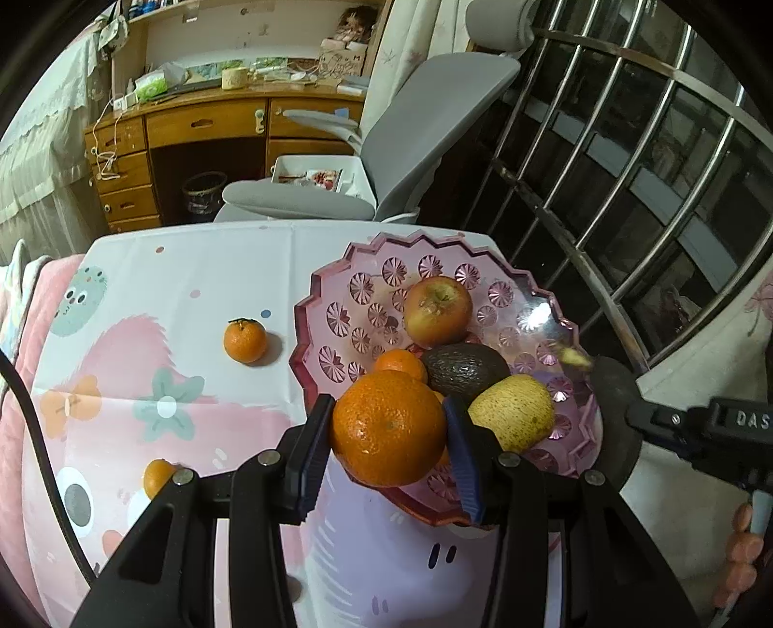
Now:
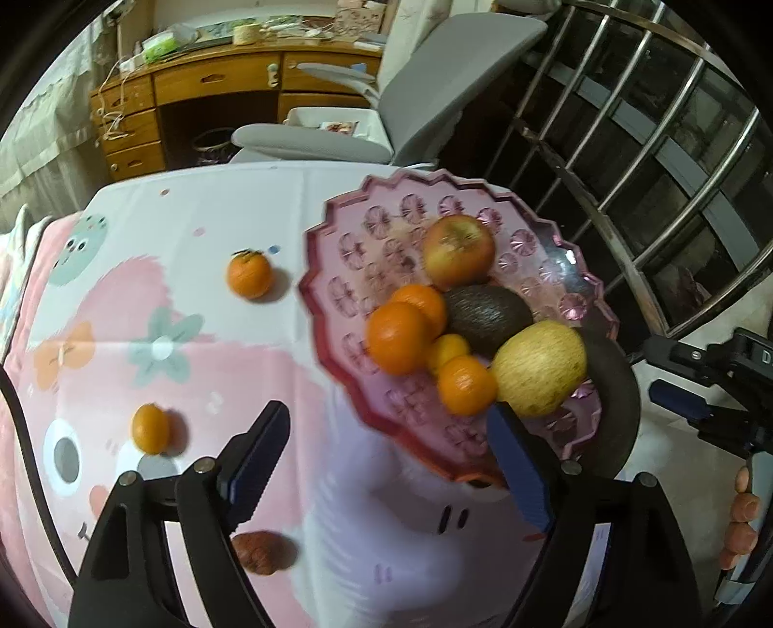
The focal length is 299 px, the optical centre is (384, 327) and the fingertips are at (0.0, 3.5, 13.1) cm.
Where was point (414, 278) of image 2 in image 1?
[397, 338]
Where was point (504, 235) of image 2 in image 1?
[482, 287]
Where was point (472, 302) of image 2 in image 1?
[448, 361]
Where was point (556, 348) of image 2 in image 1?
[512, 405]
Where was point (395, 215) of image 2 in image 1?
[378, 278]
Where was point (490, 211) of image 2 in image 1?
[467, 267]
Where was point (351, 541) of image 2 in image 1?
[350, 579]
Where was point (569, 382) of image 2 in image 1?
[528, 435]
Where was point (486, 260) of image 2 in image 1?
[463, 318]
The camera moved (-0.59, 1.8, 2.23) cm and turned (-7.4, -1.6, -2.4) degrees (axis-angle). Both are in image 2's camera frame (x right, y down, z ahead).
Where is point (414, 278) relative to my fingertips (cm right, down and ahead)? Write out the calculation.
Match in image 1: (397, 338)
Lens distortion: small
Corrected for the turn = (397, 338) rotated by (7.4, 1.6, 2.4) degrees = (406, 300)
Disparity in y = 300 - 278 = 22 px
Pixels from centre = 300 - 327 = -27 px
Depth = (focal length * move down - pixels from centre * move ahead) / disparity = (299 * 1.8 - (-27) * 2.23) / 22 = (538.2 - (-60.21)) / 22 = 598.41 / 22 = 27.2 cm
Right of the camera ≈ 2.8 cm
Down from the camera ≈ -4.6 cm
Offset = (right, down, depth) - fingertips = (2.8, -4.6, 27.2) - (0.0, 3.5, 13.1) = (2.8, -8.1, 14.1) cm
Between the fingers? no
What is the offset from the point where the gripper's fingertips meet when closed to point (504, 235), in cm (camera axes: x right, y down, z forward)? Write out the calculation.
Match in image 1: (482, 287)
Lens distortion: too large to triangulate
Depth ≈ 28.5 cm
Right of the camera ≈ 12.6 cm
Down from the camera ≈ -9.7 cm
Offset = (right, down, depth) - fingertips = (12.6, -9.7, 28.5) - (0.0, 3.5, 13.1) = (12.6, -13.2, 15.4) cm
Between the fingers? no
